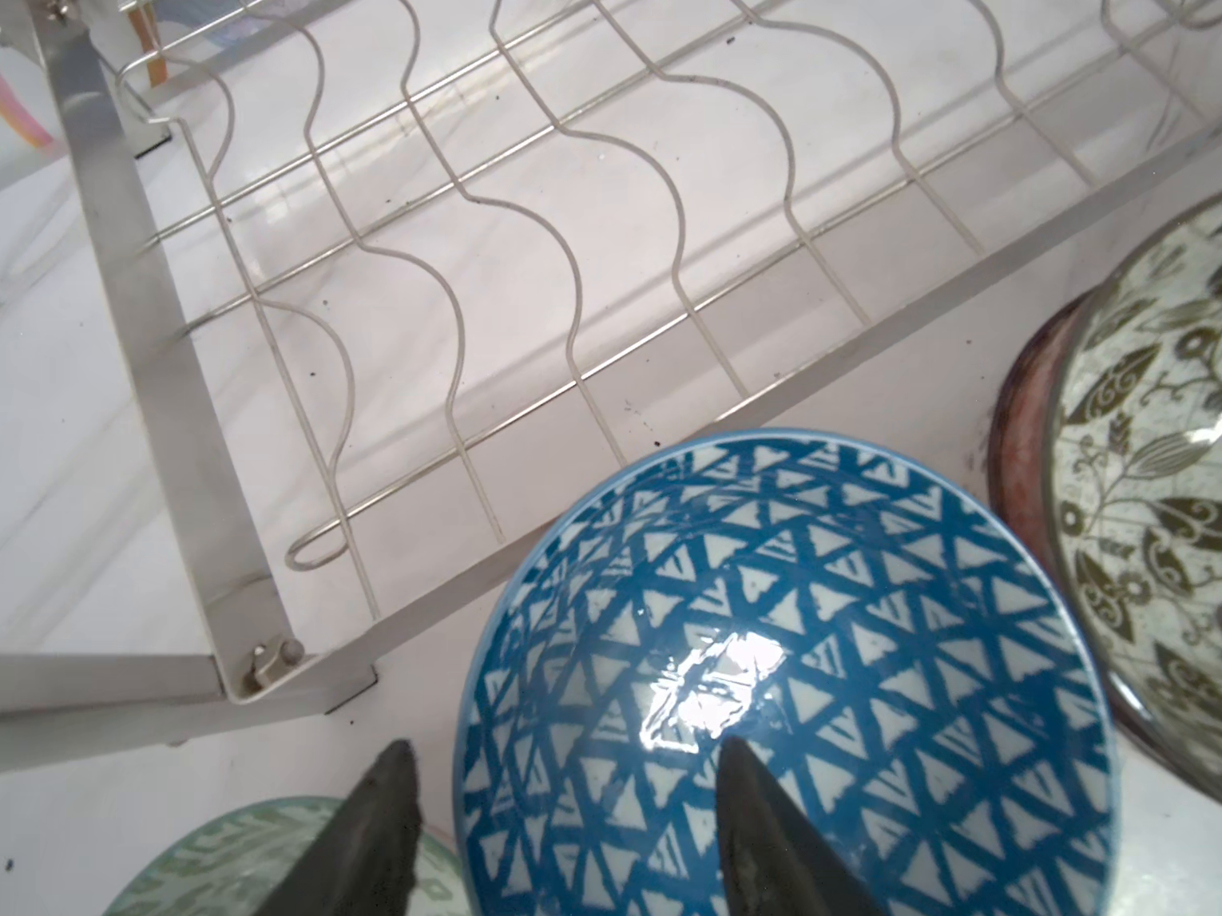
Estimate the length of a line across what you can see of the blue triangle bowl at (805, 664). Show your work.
True size ~ 11.3 cm
Edge pixels: (464, 694), (1102, 694)
Size in pixels = 1102 - 464 = 638 px
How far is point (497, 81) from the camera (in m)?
0.23
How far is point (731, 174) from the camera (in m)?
0.20
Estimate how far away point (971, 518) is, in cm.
9.8
